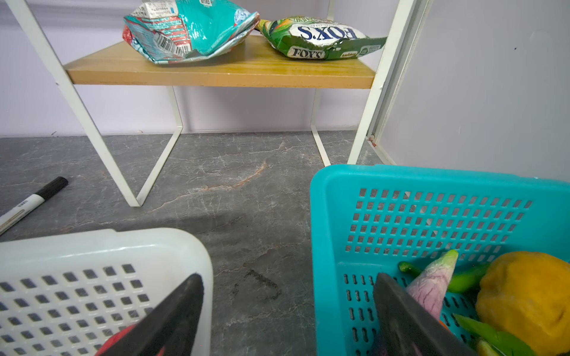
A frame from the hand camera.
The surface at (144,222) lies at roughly 25.3 cm from the camera.
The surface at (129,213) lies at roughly 26.2 cm from the camera.
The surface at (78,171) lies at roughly 31.3 cm from the camera.
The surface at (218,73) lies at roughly 17.9 cm from the camera.
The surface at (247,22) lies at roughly 17.2 cm from the camera.
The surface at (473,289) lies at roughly 20.2 cm from the camera.
